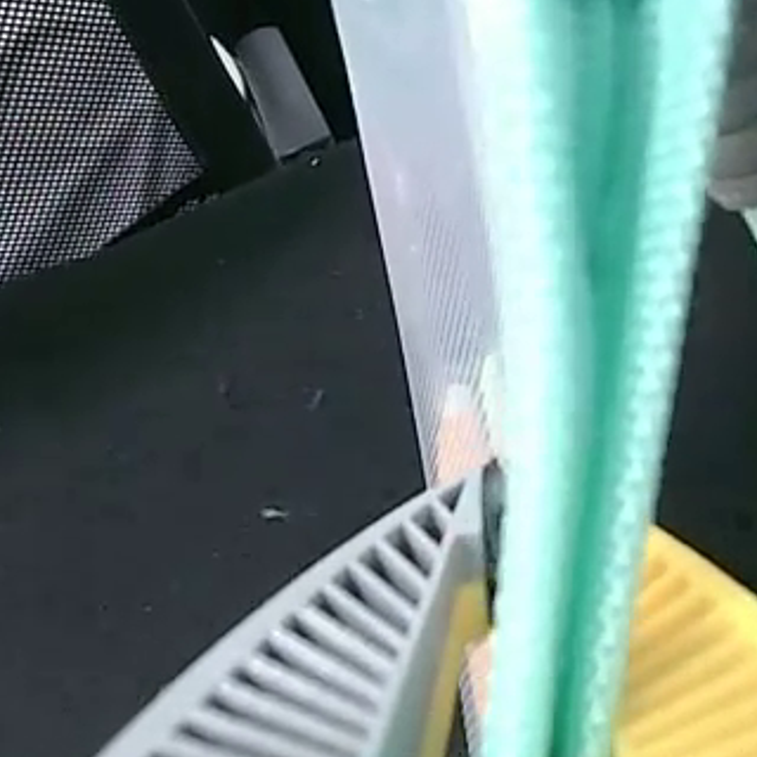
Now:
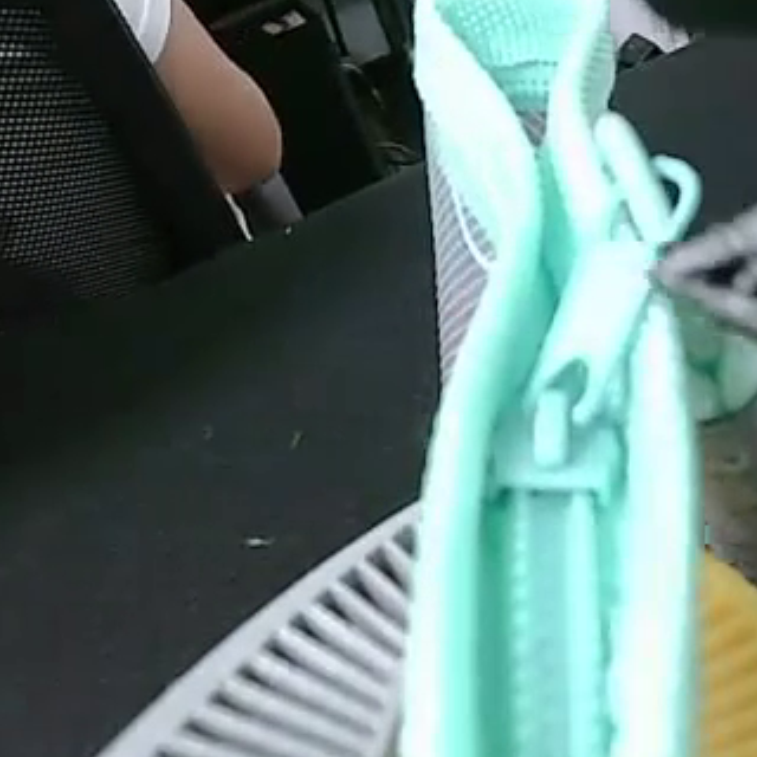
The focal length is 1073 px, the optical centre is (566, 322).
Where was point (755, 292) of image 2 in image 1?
moved
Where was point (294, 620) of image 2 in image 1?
on the gripper
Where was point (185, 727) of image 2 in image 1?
on the gripper
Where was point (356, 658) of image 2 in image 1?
on the gripper
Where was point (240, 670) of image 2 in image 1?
on the gripper
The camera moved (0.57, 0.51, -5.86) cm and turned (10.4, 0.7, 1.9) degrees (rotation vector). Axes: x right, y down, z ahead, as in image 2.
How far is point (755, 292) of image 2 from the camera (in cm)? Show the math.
Same point in image 1: it moved, so can't triangulate
Depth ≈ 7.5 cm
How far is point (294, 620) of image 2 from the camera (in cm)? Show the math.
Same point in image 1: it moves with the camera, so can't triangulate
Depth ≈ 9.5 cm
